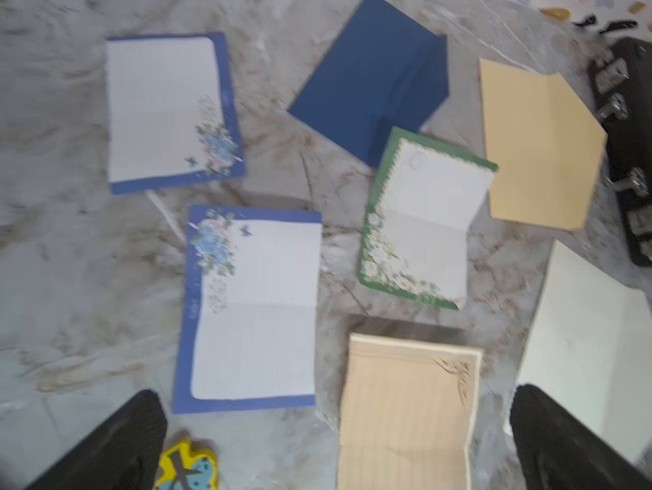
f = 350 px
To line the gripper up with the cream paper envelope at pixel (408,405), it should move 7 cm right and 23 cm down.
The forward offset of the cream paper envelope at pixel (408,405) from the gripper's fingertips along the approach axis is 16 cm.
